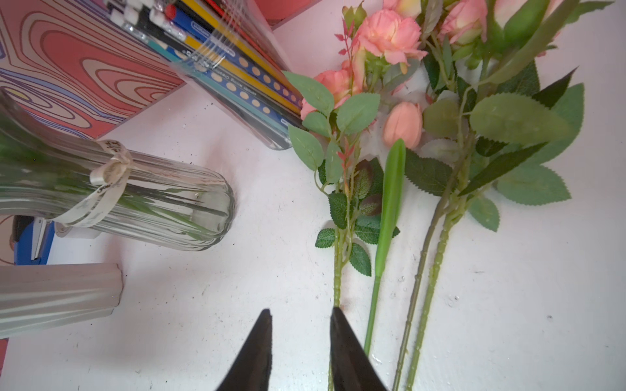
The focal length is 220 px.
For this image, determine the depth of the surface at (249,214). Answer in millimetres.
Estimated at 291 millimetres.

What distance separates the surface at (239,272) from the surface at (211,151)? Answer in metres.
About 0.184 metres apart.

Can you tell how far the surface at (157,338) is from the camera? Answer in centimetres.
The camera is 31.1 centimetres from the surface at (157,338).

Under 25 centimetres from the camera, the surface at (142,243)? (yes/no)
No

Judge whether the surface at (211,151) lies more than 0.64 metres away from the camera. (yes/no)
No

